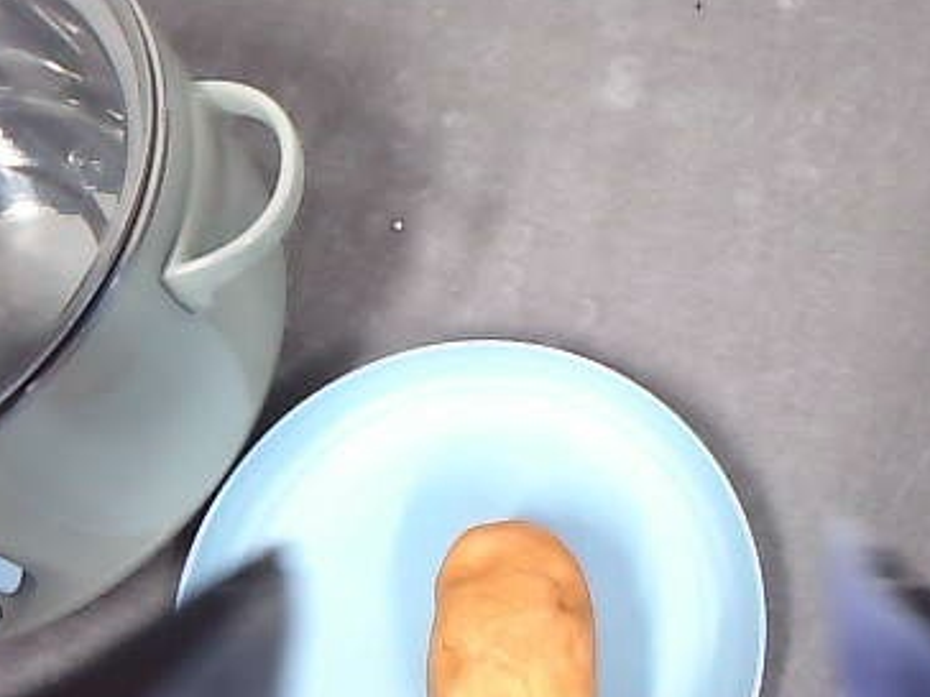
Which of the potato or the steamer sits with a smaller gap to the image's lower border?
the potato

Which image half, right or left, should the arm drop a lid in so it is on the other side from the steamer?
right

Nudge the potato a little leftward in the picture: are the steamer and the potato then closer together or further apart?
closer together

